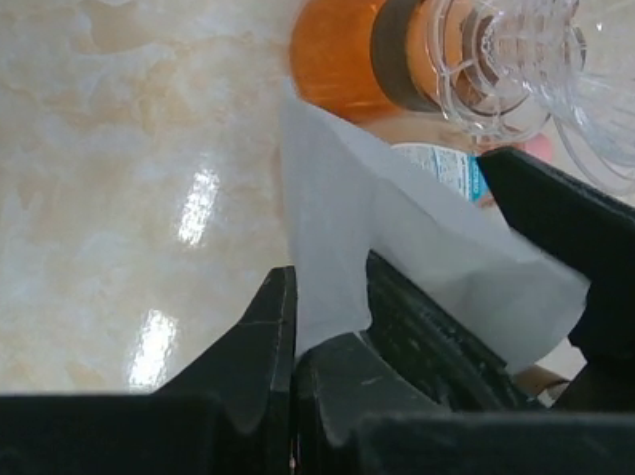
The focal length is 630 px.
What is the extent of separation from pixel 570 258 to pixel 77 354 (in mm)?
277

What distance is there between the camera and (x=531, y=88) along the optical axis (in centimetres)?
26.1

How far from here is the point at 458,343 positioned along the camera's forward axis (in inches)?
5.77

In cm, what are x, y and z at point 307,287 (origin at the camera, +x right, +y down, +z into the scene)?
(-0.2, 1.0, 12.9)

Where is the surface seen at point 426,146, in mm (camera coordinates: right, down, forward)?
(69, -58, 399)

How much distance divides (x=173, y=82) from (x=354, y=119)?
4.51 inches

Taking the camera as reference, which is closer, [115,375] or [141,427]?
[141,427]

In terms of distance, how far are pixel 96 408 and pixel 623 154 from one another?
10.29 inches

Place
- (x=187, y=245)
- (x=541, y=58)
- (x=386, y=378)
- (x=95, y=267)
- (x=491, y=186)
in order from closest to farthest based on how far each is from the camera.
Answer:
(x=386, y=378) → (x=491, y=186) → (x=541, y=58) → (x=95, y=267) → (x=187, y=245)

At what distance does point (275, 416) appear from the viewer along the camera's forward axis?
0.238ft

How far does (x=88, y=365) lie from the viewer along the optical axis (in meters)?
0.361

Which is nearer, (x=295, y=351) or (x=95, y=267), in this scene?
(x=295, y=351)

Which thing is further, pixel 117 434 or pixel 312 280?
pixel 312 280

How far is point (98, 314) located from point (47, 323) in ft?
0.093

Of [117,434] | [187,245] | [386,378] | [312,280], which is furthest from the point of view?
[187,245]

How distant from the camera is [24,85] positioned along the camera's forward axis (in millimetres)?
313

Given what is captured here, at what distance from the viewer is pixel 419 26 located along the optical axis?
11.80 inches

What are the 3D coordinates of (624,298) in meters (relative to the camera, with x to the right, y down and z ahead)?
(0.092, 0.018, 0.192)

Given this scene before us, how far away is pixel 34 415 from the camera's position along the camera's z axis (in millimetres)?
33

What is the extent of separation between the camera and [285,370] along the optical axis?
0.292 feet

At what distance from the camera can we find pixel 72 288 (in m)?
0.348

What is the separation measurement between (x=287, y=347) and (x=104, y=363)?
0.300m

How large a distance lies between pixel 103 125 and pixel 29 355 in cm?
13.4
